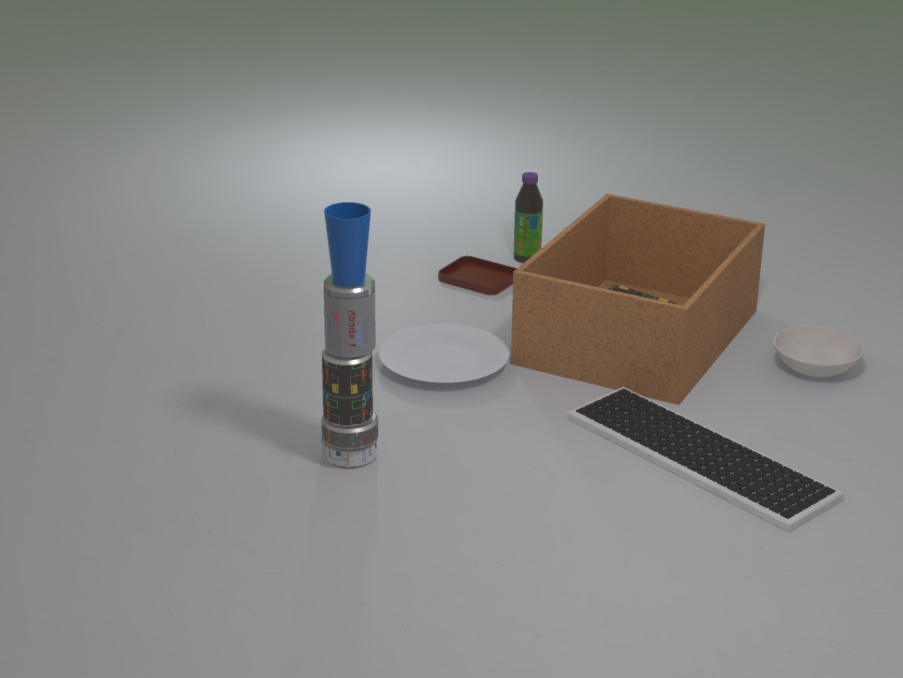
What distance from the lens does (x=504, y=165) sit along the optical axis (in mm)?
3635

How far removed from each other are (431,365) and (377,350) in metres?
0.113

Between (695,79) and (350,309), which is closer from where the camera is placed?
(350,309)

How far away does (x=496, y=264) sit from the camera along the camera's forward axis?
3120 mm

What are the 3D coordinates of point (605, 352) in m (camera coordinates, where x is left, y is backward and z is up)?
(-0.250, -2.686, -0.022)

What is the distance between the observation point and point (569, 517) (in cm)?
235.7

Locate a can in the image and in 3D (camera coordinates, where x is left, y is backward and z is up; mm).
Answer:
[347, 389], at (152, -2408, -74)

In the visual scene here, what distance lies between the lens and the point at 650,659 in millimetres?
2065

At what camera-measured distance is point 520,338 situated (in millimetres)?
2751

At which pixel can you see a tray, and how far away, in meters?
(477, 275), 3.097 meters

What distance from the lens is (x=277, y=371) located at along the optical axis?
274.9 centimetres

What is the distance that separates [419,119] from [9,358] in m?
1.420

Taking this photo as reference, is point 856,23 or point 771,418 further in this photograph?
point 856,23

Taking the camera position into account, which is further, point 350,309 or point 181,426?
point 181,426

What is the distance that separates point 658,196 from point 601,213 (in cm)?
51.8

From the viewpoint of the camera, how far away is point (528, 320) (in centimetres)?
273.0

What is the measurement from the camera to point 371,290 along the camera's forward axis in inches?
93.25

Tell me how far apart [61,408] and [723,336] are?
3.623 ft

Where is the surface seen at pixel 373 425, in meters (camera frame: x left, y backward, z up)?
(0.116, -2.454, -0.127)
